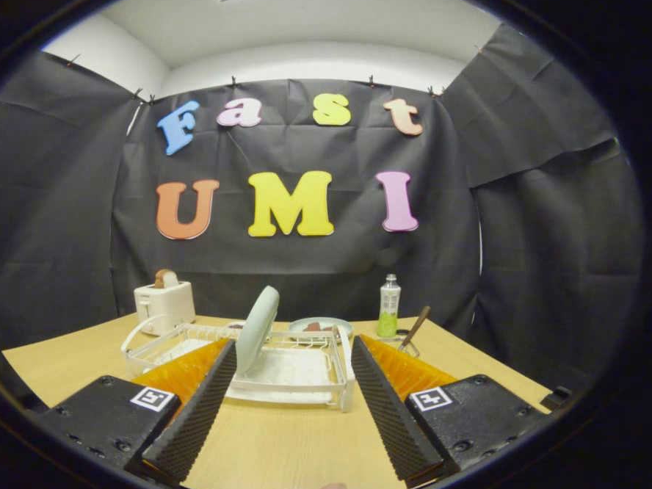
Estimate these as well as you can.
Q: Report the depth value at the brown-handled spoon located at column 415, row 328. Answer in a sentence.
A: That's 42.1 cm.
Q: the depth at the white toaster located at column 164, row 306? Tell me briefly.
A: Depth: 54.8 cm.
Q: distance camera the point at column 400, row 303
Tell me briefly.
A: Depth: 99.4 cm.
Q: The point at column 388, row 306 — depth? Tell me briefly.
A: Estimated at 66.6 cm.
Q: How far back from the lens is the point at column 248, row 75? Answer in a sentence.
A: I'd say 101.2 cm.
